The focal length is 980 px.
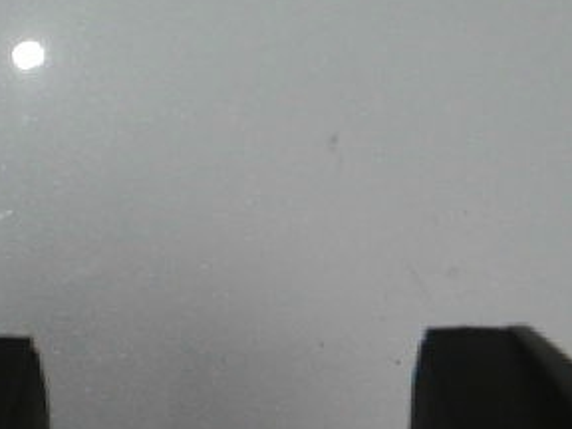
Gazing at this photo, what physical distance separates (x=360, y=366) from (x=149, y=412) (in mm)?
71

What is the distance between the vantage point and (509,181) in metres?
0.357

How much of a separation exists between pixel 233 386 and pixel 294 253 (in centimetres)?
5.0

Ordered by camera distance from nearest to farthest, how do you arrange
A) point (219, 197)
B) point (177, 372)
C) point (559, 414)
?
point (559, 414)
point (177, 372)
point (219, 197)

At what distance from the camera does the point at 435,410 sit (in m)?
0.103

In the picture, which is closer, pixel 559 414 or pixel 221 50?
pixel 559 414

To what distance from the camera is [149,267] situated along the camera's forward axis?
340 mm

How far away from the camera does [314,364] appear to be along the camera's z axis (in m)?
0.332

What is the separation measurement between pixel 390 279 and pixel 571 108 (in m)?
0.095

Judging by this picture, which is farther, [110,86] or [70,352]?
[110,86]

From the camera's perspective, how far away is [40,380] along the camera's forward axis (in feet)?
0.348

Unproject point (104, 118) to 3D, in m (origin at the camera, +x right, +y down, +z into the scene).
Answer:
(-0.068, -0.036, 0.360)

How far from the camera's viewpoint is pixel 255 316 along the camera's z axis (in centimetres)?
33.6

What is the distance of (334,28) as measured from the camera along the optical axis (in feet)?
1.238

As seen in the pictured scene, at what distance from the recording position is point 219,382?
328mm

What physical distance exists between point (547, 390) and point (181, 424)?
23.7 cm

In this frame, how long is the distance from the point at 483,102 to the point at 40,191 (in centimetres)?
16.6

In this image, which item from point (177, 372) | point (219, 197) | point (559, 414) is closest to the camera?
point (559, 414)

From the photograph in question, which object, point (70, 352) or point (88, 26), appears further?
point (88, 26)

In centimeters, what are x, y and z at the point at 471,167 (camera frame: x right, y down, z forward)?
(6.6, -1.7, 35.8)

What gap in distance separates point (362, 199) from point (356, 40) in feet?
0.215

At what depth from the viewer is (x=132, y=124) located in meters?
0.359

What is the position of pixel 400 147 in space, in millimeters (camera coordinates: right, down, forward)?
(41, -24, 360)
